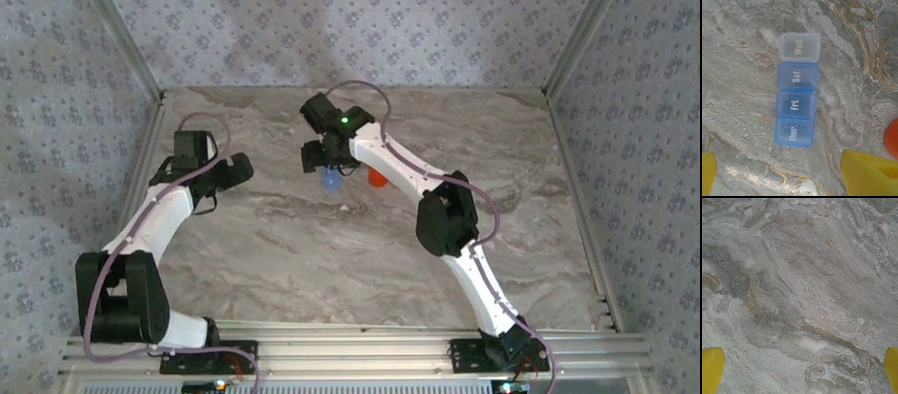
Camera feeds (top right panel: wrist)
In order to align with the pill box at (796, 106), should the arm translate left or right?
Easy: right.
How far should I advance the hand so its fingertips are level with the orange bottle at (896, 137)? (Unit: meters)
0.051 meters from the fingertips.
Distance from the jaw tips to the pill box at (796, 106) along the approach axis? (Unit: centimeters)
Roughly 7.2 centimeters ahead of the tips.
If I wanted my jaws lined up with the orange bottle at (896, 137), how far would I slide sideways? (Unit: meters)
Maybe 0.114 meters to the right.
